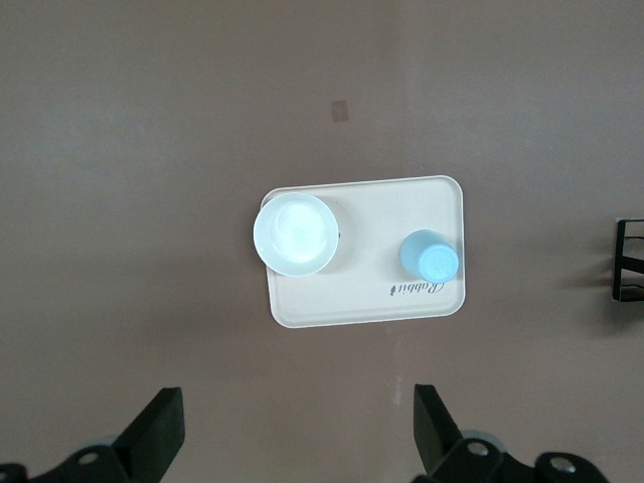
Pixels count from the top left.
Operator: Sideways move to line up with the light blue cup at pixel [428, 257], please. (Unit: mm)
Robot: Right: 146 mm.
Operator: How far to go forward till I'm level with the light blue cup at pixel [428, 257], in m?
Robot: 0.353 m.
